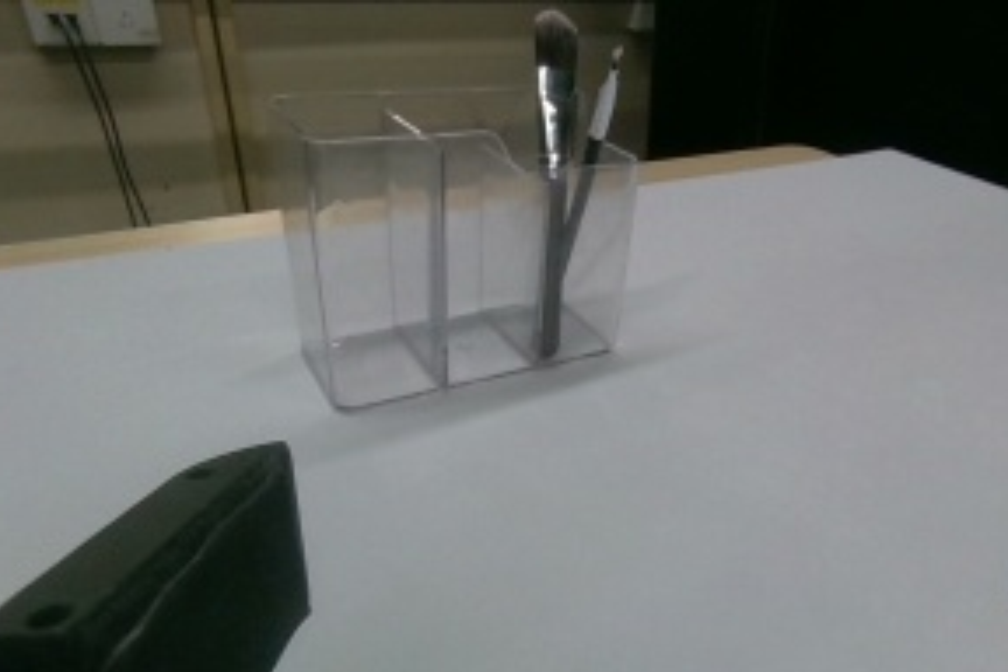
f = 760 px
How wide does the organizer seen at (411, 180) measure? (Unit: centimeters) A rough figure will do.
~13 cm
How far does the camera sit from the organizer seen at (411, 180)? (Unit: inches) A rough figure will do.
~10 in
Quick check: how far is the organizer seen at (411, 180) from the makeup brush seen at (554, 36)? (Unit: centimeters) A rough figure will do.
~11 cm
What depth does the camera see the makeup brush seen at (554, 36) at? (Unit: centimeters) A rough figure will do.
~31 cm
